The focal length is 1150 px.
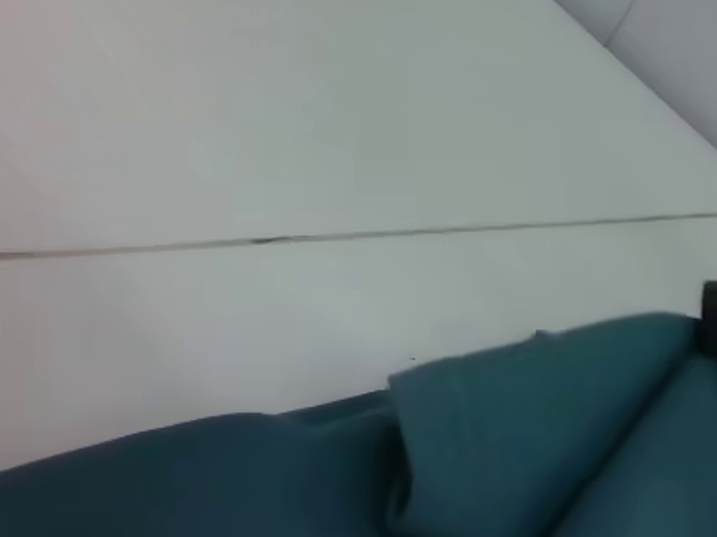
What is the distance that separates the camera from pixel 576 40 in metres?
0.86

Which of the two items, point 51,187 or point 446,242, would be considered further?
point 446,242

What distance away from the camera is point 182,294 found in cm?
40.1

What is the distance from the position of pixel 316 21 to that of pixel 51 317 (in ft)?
1.08

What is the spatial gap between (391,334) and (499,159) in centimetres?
20.7

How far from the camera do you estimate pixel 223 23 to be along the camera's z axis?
584 millimetres

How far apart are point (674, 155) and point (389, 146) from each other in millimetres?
281

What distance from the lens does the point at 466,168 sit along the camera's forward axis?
59.1 centimetres

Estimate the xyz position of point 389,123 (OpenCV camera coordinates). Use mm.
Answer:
(16, -75, 587)

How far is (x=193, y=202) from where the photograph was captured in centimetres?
44.6

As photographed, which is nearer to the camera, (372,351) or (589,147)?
(372,351)

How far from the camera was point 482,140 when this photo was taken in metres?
0.63

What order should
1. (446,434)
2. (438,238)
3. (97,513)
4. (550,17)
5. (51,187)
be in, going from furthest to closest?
(550,17) > (438,238) > (51,187) > (446,434) > (97,513)

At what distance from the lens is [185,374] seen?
371 millimetres

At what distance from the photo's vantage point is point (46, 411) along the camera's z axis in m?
0.33

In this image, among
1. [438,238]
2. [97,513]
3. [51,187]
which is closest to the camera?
[97,513]

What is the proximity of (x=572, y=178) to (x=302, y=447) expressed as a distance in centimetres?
34.9

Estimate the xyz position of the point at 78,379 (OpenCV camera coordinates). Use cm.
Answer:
(-8.3, 3.3, 34.7)

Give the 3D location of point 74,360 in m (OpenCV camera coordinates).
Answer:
(-0.085, 0.028, 0.352)

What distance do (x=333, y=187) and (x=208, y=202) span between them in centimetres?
7.4

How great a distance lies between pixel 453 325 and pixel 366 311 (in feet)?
0.14

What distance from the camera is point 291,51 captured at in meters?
0.60

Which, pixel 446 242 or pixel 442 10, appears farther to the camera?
pixel 442 10
